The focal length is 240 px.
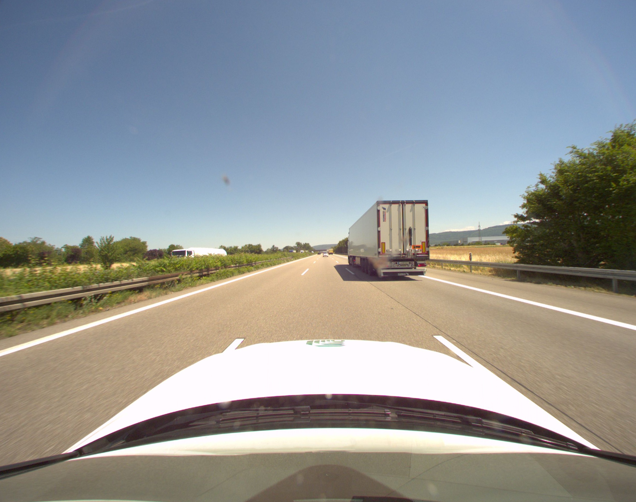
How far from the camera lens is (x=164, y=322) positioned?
534 centimetres

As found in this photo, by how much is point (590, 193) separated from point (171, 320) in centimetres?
1639

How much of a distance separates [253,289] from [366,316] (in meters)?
5.93

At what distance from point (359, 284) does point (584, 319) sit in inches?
280

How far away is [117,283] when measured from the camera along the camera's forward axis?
24.9 ft

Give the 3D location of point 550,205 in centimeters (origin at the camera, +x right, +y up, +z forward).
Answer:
(1169, 224, 1221)

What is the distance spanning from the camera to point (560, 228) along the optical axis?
11916mm

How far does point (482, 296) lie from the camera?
7572 mm

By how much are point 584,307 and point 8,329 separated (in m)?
12.9

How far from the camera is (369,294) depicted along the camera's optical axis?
8.29 m

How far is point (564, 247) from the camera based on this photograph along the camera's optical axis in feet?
38.2

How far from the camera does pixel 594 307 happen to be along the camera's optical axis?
6012 mm

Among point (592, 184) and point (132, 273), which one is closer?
point (132, 273)

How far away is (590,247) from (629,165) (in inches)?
135

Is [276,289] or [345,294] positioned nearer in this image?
[345,294]

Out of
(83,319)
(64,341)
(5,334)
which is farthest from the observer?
(83,319)

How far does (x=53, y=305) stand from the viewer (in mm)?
5747

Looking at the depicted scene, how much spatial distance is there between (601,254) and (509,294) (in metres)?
6.78

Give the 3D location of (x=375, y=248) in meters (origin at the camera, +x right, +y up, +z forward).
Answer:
(2.83, 0.05, 12.69)

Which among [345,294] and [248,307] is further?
[345,294]

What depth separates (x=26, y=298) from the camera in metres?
5.31

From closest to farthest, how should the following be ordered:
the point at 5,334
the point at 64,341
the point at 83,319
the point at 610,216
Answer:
1. the point at 64,341
2. the point at 5,334
3. the point at 83,319
4. the point at 610,216

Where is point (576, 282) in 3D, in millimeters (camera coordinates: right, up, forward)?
(10650, -1348, 9977)
